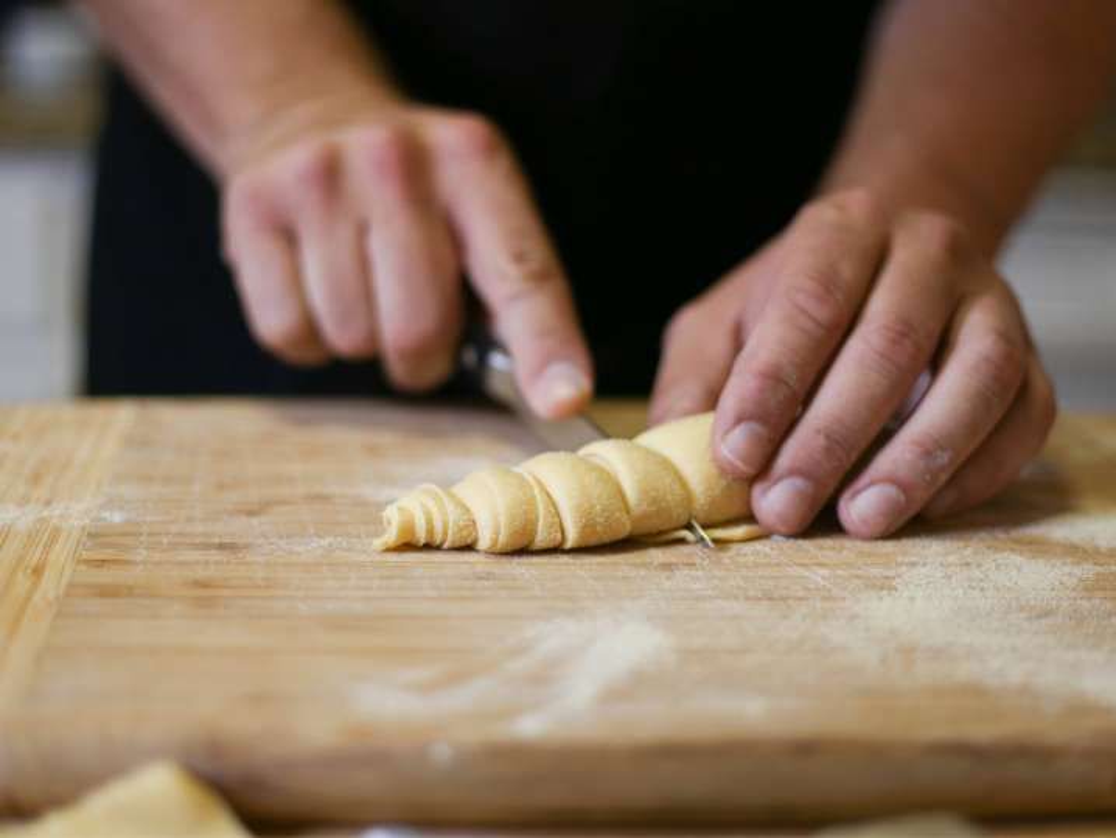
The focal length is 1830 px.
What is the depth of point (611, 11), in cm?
61.7
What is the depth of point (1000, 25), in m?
0.61
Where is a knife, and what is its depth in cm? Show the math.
Position in the image: (546, 431)
Edge pixels: (462, 347), (711, 546)
Apparent size = √((711 − 462)² + (546 − 347)²) = 319 px
Physical size ≈ 9.3 cm
Depth = focal length × physical size / apparent size = 1830 × 9.3 / 319 = 53.4 cm
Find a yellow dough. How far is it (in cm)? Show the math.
Position in the image: (580, 498)
Edge pixels: (384, 523), (742, 482)
Apparent size = √((742 − 384)² + (523 − 482)²) = 360 px
Physical size ≈ 8.7 cm
Depth = focal length × physical size / apparent size = 1830 × 8.7 / 360 = 44.2 cm
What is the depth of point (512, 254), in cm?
52.8
